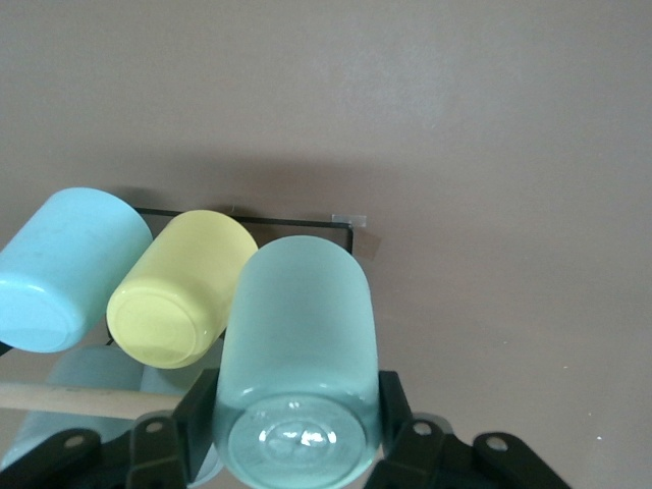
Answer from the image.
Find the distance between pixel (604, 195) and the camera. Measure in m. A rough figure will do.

0.34 m

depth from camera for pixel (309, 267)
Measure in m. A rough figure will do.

0.17 m

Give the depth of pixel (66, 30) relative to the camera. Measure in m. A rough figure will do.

0.31 m

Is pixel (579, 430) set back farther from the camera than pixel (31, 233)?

yes

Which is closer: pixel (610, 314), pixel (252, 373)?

pixel (252, 373)

